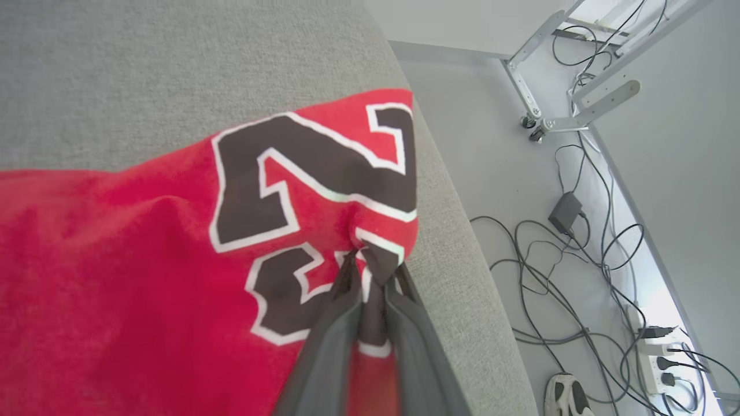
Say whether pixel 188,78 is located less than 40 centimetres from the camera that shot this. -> Yes
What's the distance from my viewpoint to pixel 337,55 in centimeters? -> 25.0 centimetres
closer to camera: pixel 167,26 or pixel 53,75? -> Pixel 53,75
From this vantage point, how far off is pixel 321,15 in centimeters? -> 26.8 centimetres
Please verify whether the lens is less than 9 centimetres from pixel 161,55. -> No
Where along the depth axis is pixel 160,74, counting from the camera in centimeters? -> 17.1 centimetres
